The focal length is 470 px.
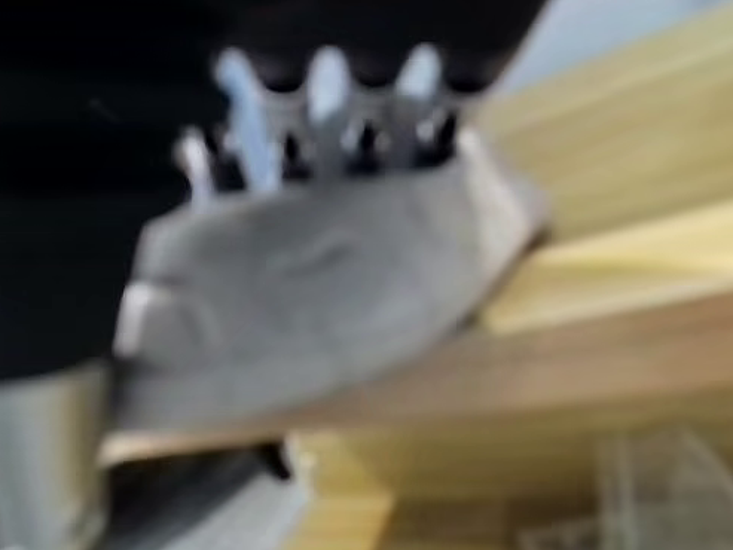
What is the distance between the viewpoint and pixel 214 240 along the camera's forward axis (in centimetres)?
12.2

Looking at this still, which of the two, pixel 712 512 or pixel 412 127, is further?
pixel 712 512

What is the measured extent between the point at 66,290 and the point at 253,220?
0.056 m

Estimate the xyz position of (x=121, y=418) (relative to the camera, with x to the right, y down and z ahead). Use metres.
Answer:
(-0.062, 0.037, 0.116)

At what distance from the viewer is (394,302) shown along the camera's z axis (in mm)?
115

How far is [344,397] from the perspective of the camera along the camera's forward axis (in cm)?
12.1

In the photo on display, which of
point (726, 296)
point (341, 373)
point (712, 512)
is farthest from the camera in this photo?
point (712, 512)

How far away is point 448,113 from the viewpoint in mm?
124

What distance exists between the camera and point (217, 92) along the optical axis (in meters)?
0.065

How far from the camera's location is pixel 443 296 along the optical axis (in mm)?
116

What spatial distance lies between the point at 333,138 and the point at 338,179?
0.011m

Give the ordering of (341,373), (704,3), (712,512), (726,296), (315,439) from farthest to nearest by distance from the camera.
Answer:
(315,439), (704,3), (712,512), (341,373), (726,296)

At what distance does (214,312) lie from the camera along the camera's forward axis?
0.117 meters

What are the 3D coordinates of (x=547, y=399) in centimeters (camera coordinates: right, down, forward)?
(3.8, 2.6, 10.1)

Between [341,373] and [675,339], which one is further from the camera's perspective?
[341,373]

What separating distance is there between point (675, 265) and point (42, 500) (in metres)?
0.156

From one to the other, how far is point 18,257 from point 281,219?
0.208ft

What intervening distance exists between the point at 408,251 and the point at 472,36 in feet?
0.175

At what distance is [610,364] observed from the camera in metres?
0.094

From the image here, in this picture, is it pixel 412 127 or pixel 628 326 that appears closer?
pixel 628 326

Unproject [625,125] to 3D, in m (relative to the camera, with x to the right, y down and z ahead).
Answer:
(0.142, -0.082, 0.271)

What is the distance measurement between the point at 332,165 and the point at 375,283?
0.034 metres

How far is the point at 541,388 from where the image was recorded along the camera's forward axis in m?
0.100
